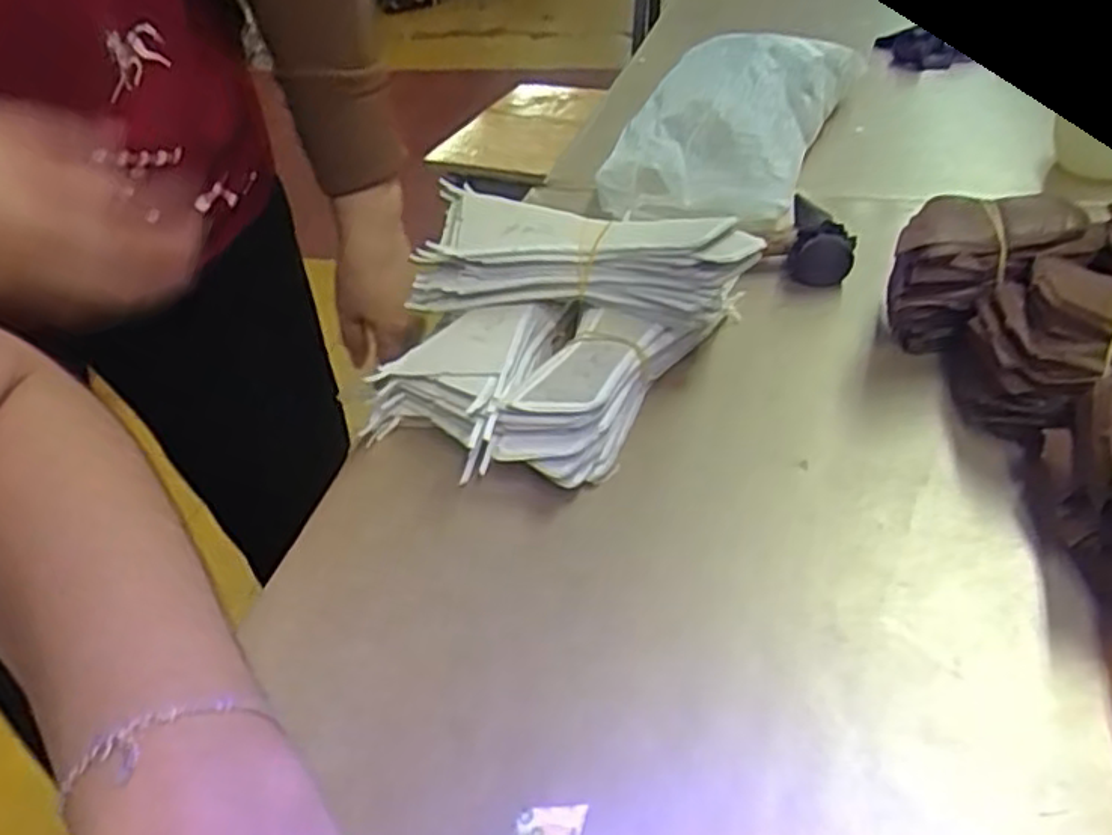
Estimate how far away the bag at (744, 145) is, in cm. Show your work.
Endpoints: (598, 208), (859, 55)
Physical size ≈ 24.0 cm
Size in the image = √((859 − 598)² + (208 − 55)²) = 303 px
Focal length ≈ 880 px
Distance from the camera = focal length × physical size ÷ size in the image = 880 × 24.0 ÷ 303 = 69.7 cm
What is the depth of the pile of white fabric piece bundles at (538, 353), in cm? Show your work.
Endpoints: (363, 442), (763, 242)
Physical size ≈ 24.3 cm
Size in the image = √((763 − 363)² + (442 − 242)²) = 447 px
Distance from the camera = focal length × physical size ÷ size in the image = 880 × 24.3 ÷ 447 = 47.8 cm
